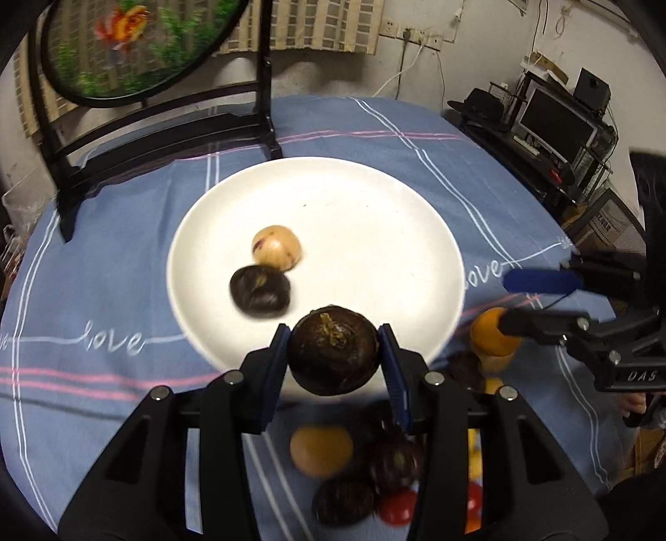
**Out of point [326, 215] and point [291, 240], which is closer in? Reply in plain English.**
Point [291, 240] is closer to the camera.

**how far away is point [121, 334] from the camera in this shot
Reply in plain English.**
16 cm, roughly.

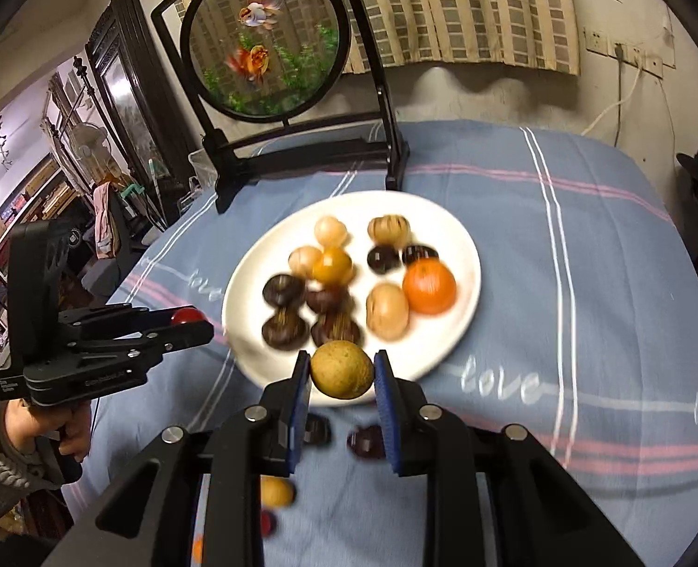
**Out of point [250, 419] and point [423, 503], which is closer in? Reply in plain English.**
Point [250, 419] is closer to the camera.

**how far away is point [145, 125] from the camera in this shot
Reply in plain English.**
110 cm, roughly.

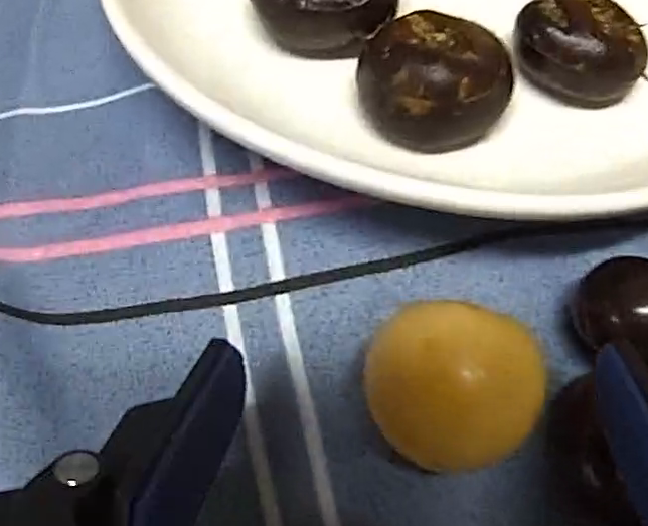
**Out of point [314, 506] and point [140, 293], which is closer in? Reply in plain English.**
Point [314, 506] is closer to the camera.

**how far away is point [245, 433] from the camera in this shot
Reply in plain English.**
14 cm, roughly.

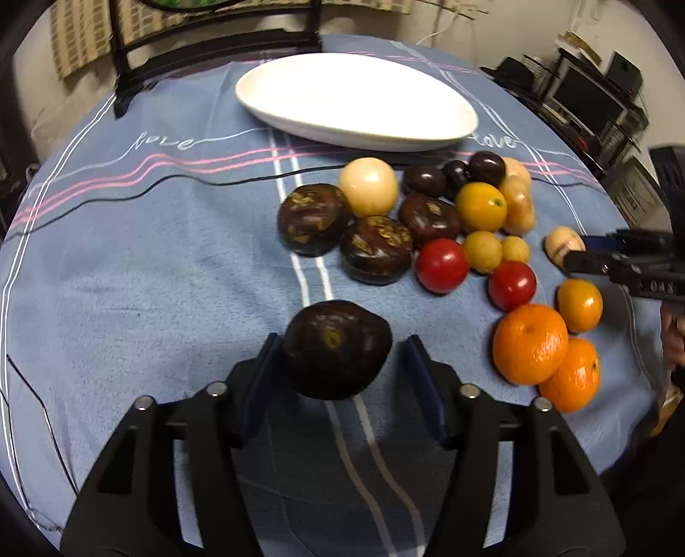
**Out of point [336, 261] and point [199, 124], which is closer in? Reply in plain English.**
Point [336, 261] is closer to the camera.

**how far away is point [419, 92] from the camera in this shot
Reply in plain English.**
27 cm, roughly.

